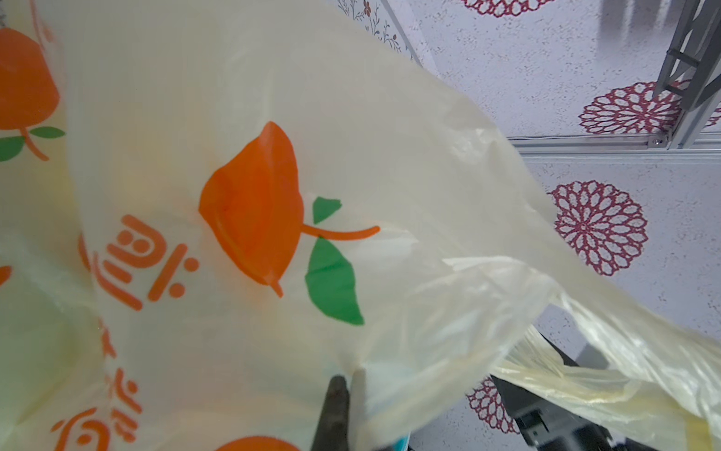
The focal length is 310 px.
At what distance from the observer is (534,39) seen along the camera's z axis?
1.643 ft

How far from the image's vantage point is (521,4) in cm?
45.2

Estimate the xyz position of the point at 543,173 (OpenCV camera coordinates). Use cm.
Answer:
(45.3, -12.1, 76.4)

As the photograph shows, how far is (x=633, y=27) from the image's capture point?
17.27 inches

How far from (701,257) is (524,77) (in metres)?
0.455

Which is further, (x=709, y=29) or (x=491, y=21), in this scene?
(x=491, y=21)

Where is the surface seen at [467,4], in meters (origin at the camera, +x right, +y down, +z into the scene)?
(0.166, -0.323, 0.473)

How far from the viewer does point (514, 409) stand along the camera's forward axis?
0.767 feet

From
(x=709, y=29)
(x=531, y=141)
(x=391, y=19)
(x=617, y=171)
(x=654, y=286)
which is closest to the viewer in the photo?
(x=709, y=29)

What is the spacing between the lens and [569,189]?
0.725 metres

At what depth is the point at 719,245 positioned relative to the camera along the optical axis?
567 mm

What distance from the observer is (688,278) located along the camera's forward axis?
58.2 centimetres

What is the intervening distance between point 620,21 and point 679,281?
1.518ft

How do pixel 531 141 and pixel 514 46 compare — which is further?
pixel 531 141

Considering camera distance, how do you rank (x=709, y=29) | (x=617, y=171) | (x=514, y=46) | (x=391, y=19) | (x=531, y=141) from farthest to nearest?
1. (x=531, y=141)
2. (x=617, y=171)
3. (x=514, y=46)
4. (x=391, y=19)
5. (x=709, y=29)

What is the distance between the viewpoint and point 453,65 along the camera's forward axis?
0.606 m

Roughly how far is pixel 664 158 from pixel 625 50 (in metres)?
0.290

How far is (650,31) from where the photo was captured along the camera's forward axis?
0.438 meters

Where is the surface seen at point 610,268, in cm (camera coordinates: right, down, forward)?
(52.4, 8.3, 65.1)

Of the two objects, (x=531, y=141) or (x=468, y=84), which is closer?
(x=468, y=84)

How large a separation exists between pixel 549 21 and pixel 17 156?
611 millimetres

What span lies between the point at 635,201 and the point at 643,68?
27.3 cm
